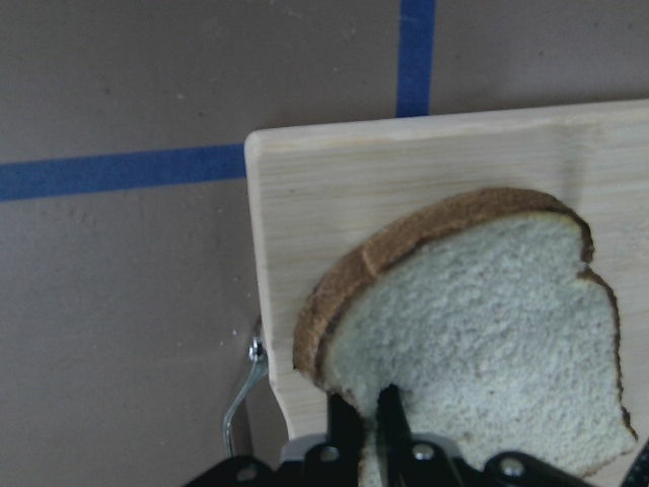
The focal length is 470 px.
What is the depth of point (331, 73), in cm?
12.6
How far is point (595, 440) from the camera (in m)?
0.172
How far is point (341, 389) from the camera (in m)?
0.136
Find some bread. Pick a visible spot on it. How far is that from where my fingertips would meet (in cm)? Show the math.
Where the fingertips would meet: at (361, 413), depth ≈ 16.0 cm
Bread: at (472, 304), depth ≈ 13.2 cm
Forward = object depth − fingertip depth = 13.2 − 16.0 = -2.8 cm
Right of the fingertips ≈ 2.9 cm
Down from the fingertips ≈ -4.0 cm
Distance = √(forward² + right² + down²) = √((-2.8)² + 2.9² + (-4.0)²) = 5.7 cm
